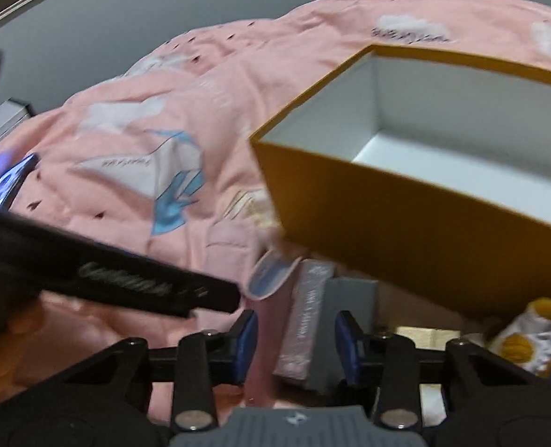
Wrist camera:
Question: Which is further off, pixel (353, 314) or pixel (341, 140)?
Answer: I think pixel (341, 140).

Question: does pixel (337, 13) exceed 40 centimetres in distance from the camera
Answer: yep

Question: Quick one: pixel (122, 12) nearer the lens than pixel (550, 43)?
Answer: nope

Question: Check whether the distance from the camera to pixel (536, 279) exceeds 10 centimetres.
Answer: yep

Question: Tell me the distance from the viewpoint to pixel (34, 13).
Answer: Estimated at 93.2 centimetres.

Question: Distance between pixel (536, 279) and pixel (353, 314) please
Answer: The distance is about 11.3 centimetres.

